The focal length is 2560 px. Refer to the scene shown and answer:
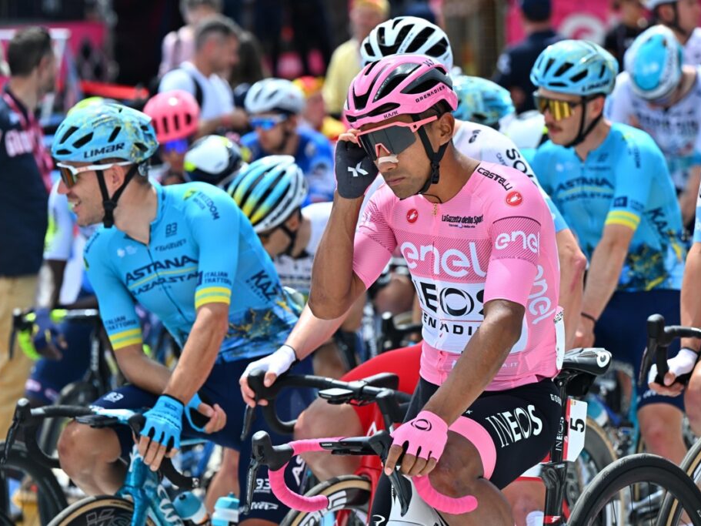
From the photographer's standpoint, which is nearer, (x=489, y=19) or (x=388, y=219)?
(x=388, y=219)

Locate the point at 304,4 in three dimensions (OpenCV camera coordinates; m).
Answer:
(-0.54, -3.03, 30.00)

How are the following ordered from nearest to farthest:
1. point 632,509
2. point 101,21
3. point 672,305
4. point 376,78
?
point 376,78, point 632,509, point 672,305, point 101,21

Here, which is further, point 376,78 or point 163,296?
point 163,296

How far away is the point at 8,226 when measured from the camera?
1585 centimetres

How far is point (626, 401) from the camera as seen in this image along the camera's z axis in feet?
48.6

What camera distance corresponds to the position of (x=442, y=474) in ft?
24.3

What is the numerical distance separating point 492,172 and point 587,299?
393cm

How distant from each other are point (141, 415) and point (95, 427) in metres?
0.42

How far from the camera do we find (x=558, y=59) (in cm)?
1275

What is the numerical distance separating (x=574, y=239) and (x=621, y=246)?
1.68m

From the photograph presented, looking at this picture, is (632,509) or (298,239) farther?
(298,239)

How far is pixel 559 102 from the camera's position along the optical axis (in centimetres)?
1270

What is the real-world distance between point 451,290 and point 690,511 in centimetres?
160

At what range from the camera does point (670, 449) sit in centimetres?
1226

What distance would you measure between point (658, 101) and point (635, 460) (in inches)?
309

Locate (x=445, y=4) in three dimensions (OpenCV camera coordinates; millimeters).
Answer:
(1128, -3083, 30526)

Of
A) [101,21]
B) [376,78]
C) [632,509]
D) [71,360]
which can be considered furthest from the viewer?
[101,21]

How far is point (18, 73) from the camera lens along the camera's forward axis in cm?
1642

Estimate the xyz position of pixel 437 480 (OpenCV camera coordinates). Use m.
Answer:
(0.25, 0.63, 7.41)

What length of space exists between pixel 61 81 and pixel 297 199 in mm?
13063

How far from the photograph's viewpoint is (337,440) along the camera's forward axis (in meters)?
7.70

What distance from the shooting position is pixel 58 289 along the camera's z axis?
16244mm
